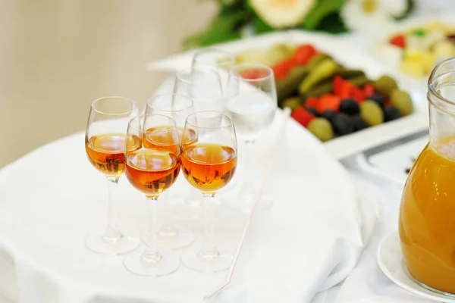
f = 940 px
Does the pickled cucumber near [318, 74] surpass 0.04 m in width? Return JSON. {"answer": false}
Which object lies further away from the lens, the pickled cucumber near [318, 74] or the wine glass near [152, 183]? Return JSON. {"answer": "pickled cucumber"}
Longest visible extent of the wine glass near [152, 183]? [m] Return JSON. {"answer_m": 0.14}
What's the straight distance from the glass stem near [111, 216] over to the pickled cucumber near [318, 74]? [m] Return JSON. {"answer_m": 0.46}
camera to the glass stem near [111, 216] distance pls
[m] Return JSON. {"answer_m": 0.86}
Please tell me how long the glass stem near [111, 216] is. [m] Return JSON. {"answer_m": 0.06}
